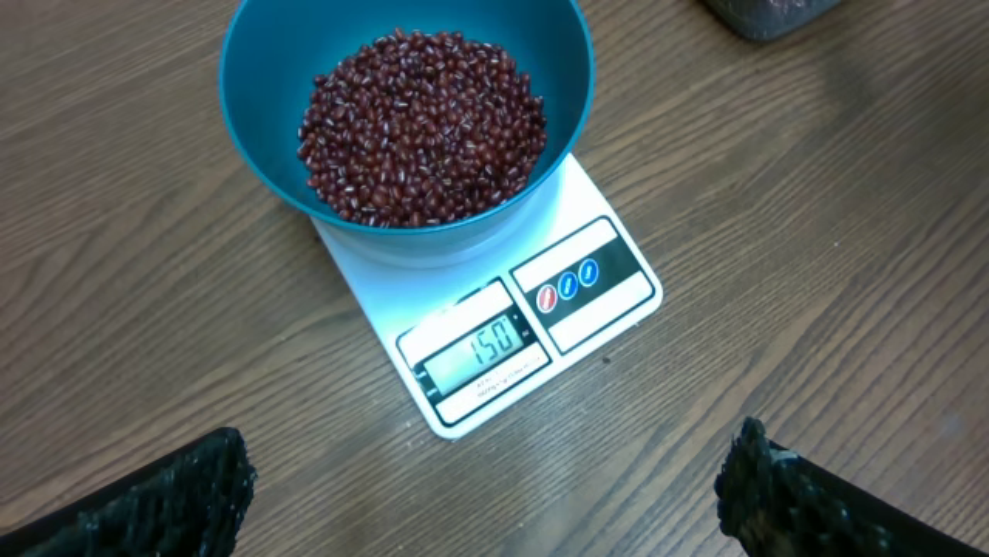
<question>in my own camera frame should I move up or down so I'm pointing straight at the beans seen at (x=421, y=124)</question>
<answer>up</answer>
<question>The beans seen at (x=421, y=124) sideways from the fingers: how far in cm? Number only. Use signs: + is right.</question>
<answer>-4.1</answer>
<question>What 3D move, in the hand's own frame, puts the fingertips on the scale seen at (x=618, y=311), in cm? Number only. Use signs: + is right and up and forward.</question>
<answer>+6.9, -6.9, +17.7</answer>
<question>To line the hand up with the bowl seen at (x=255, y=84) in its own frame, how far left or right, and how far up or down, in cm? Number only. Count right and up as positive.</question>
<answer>-11.6, +5.1</answer>
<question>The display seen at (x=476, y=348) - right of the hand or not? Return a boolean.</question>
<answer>false</answer>
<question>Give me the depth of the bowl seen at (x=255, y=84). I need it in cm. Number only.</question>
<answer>24.0</answer>
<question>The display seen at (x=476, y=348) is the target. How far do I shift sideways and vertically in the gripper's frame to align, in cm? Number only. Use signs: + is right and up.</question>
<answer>-1.1, -8.2</answer>
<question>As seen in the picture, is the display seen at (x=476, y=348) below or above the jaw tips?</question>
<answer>above</answer>
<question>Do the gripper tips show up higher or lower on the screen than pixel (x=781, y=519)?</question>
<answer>higher</answer>
